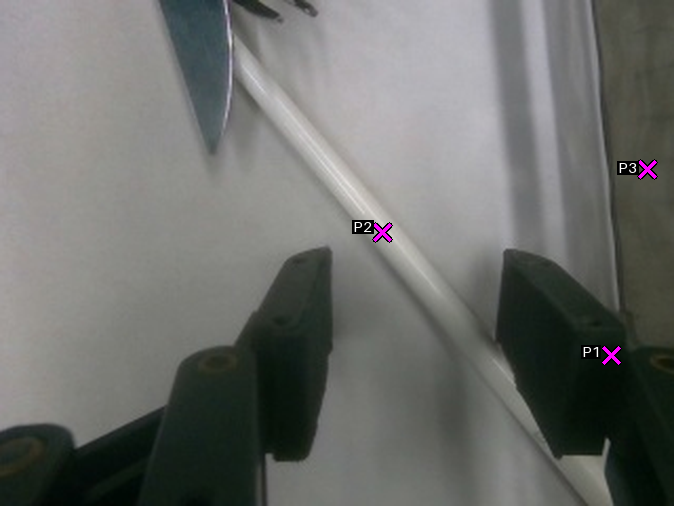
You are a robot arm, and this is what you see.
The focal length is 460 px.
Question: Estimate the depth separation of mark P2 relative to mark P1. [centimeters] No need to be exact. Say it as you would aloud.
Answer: five centimetres

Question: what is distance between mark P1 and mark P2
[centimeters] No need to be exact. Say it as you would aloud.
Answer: six centimetres

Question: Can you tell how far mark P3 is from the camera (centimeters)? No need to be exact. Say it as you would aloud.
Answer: nine centimetres

